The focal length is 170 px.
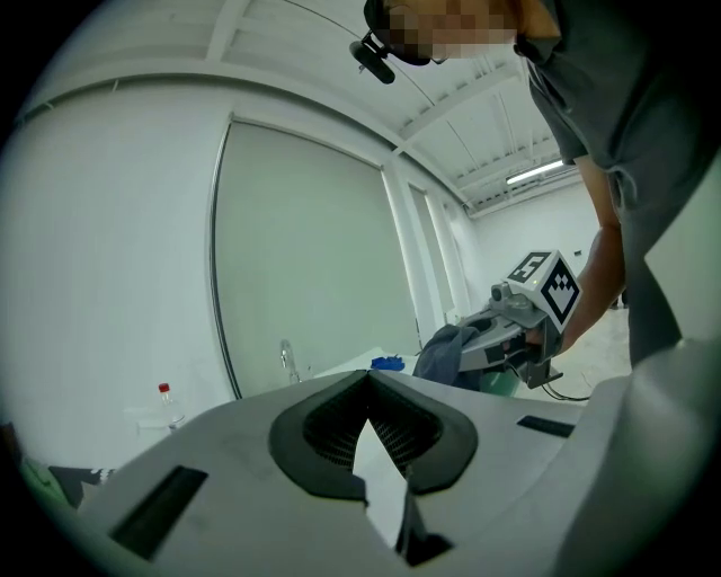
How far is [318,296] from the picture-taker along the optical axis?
101.4 cm

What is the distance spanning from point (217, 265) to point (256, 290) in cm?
22.7

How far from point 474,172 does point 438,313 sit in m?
2.714

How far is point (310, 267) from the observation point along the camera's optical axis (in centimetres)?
101.1

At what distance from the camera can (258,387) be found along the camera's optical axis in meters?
0.690

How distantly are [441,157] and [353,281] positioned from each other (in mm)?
2361

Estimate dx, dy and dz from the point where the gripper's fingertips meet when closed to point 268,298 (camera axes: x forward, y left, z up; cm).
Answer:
(71.0, 49.7, 0.1)

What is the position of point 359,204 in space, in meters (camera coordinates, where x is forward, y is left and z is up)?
(1.415, 0.024, 0.741)

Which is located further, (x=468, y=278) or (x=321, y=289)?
(x=468, y=278)

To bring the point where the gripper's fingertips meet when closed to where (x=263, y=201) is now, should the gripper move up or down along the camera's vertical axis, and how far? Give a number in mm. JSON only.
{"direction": "up", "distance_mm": 572}

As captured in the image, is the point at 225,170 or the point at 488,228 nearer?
the point at 225,170

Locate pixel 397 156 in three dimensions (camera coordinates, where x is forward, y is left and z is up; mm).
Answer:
(1719, -413, 1587)

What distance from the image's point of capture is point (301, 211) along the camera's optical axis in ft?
3.363

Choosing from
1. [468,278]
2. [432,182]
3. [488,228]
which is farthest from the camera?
[488,228]

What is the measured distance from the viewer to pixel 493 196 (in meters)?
3.154

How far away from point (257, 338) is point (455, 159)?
3232 mm

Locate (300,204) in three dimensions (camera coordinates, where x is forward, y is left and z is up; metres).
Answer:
(1.029, 0.415, 0.558)

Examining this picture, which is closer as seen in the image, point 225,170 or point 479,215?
point 225,170

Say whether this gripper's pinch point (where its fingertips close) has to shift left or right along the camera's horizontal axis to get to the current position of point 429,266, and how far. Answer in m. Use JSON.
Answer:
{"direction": "right", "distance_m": 0.677}

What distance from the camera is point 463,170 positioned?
7.660 feet

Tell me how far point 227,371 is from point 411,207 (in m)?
2.004

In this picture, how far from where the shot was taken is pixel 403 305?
5.136 ft

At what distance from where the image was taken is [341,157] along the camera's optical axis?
1374 millimetres

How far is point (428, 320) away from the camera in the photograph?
5.260 ft

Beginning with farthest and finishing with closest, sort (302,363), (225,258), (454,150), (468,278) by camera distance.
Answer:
(468,278) > (454,150) > (302,363) > (225,258)

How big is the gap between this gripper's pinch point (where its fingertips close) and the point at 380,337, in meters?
1.235

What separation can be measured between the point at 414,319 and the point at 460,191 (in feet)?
8.969
